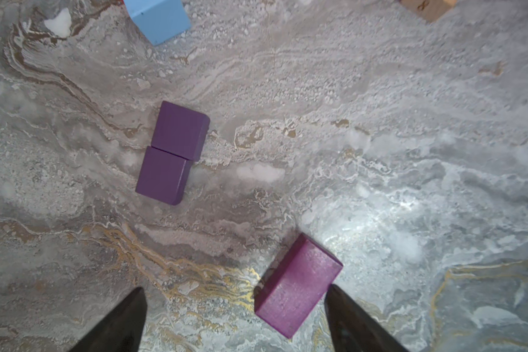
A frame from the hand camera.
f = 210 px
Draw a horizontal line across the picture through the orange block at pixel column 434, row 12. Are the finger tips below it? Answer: Yes.
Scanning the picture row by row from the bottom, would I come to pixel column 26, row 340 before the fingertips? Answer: Yes.
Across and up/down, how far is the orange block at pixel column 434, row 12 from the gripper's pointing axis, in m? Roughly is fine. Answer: The gripper should go 0.12 m right and 0.12 m up.
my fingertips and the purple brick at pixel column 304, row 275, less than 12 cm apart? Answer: Yes.
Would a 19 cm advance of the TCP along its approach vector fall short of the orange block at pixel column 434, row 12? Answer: No.
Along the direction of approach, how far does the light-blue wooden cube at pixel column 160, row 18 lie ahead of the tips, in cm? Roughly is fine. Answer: About 9 cm.
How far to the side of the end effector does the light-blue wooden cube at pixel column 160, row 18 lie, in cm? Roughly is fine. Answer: 5 cm left or so.
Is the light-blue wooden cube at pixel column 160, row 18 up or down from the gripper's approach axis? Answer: It's up in the gripper's frame.
